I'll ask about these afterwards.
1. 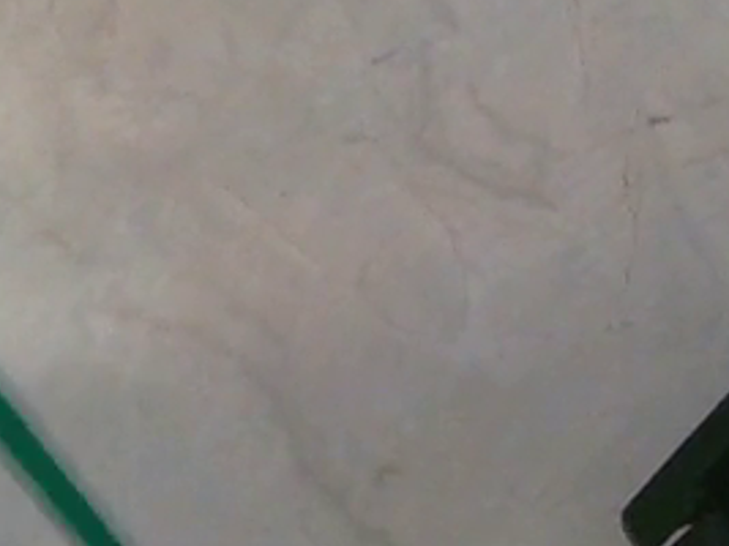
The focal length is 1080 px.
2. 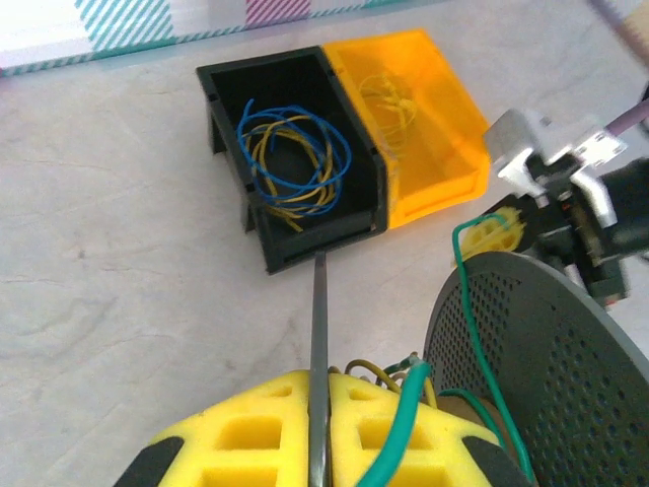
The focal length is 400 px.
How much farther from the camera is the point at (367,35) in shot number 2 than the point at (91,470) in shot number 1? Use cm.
14.4 cm.

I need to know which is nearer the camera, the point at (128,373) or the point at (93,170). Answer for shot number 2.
The point at (128,373).

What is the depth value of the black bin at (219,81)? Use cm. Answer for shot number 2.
Approx. 34.7 cm.

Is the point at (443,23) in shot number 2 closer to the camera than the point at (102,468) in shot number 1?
No.

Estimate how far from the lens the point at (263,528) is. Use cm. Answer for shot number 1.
Approx. 33.0 cm.

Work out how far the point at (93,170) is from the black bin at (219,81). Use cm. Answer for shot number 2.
Approx. 14.4 cm.

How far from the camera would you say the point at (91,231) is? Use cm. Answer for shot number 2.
Approx. 34.6 cm.

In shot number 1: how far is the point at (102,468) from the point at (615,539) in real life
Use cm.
Approx. 17.1 cm.

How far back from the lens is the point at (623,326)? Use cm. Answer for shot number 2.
Approx. 41.9 cm.

